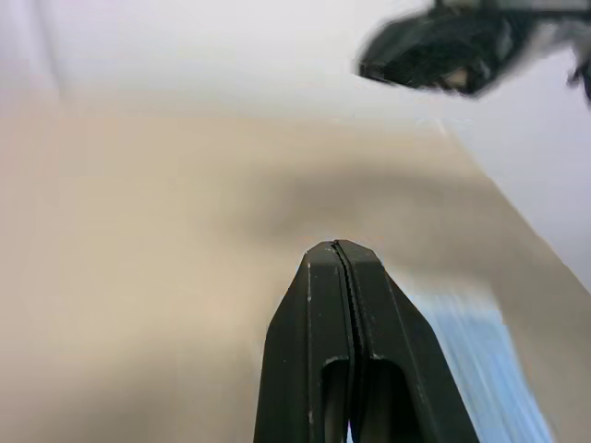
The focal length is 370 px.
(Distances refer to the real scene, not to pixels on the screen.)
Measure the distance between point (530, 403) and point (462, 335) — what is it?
2.10 inches

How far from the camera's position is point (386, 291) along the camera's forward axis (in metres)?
0.07

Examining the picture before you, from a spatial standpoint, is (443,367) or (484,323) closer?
(443,367)

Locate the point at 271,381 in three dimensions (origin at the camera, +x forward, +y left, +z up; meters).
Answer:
(0.058, 0.004, -0.026)

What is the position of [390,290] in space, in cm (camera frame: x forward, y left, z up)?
(7.1, -1.8, -1.3)

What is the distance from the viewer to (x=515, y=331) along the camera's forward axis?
0.26 metres

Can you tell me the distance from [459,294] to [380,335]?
250mm

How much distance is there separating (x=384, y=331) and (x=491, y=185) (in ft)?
1.45

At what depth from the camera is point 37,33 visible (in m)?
0.57

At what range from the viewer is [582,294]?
0.962 ft

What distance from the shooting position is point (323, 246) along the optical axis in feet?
0.28

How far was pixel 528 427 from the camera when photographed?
7.84 inches

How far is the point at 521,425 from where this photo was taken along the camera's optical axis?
200mm

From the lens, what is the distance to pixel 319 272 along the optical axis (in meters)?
0.07

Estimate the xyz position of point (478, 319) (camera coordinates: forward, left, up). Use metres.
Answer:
(0.262, -0.133, -0.071)

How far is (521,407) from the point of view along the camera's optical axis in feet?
0.69

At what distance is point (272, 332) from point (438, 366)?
0.03 meters
